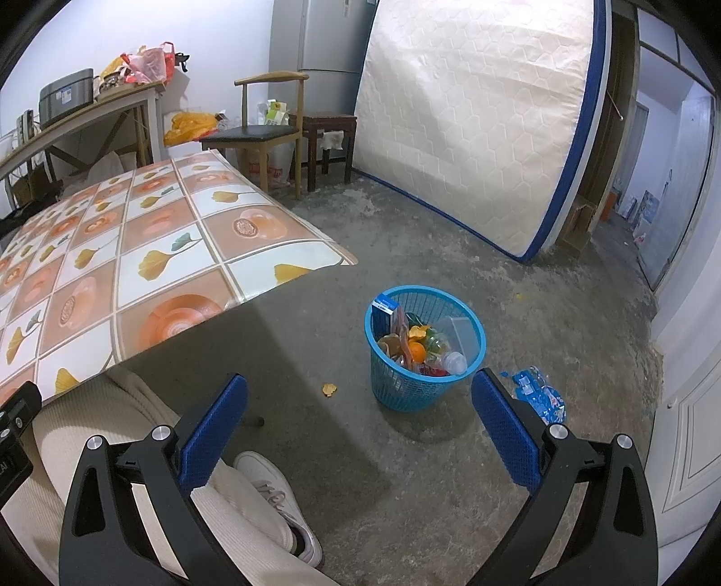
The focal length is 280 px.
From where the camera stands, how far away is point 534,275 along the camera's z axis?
1113 mm

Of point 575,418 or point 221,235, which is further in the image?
point 575,418

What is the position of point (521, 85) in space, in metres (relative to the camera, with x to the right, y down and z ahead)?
(0.745, -0.966, 0.814)

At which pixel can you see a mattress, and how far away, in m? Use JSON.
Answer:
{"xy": [472, 112], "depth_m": 1.058}

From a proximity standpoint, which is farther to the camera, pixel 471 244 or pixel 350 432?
pixel 471 244

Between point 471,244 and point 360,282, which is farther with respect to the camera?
point 471,244

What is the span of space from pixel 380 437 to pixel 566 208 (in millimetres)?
1484

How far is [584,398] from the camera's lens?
0.633 m

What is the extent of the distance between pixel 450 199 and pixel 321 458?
1322 mm

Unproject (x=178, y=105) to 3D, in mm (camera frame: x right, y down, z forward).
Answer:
(-1395, -1497, 1430)

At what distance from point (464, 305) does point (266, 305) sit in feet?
1.885

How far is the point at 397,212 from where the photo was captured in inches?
55.22

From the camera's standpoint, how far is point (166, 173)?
0.401 meters

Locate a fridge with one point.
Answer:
[325, 40]

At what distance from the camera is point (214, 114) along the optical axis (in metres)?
1.658

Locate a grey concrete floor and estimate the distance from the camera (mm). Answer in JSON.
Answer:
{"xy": [450, 253], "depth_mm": 1153}

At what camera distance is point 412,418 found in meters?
0.603

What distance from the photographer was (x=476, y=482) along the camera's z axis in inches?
18.91

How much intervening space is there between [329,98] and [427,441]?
209.2cm

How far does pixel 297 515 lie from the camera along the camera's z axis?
0.364 metres
